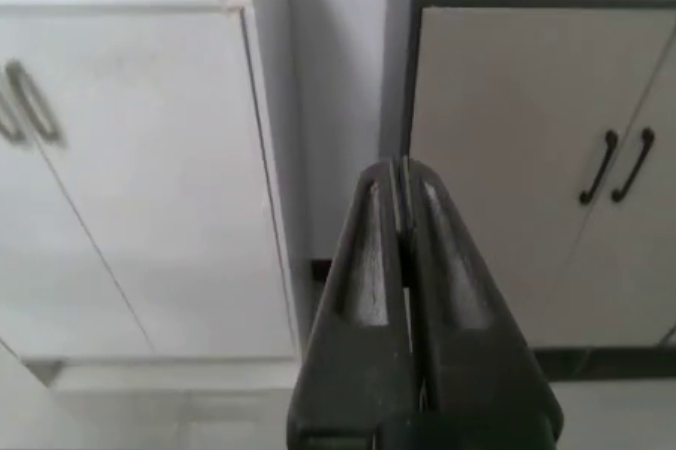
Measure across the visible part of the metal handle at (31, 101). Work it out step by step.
True size ≈ 11.7 cm
Edge pixels: (8, 62), (56, 141)
Size in pixels = √((56 - 8)² + (141 - 62)²) = 92 px
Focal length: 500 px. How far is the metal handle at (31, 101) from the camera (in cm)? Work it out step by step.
Depth = focal length · true size / size in pixels = 500 · 11.7 / 92 = 63.6 cm
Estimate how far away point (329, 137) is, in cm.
107.3
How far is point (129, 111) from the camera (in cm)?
62.7
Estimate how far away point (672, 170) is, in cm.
77.9
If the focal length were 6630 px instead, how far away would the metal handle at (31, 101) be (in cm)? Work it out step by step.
Depth = focal length · true size / size in pixels = 6630 · 11.7 / 92 = 843.2 cm
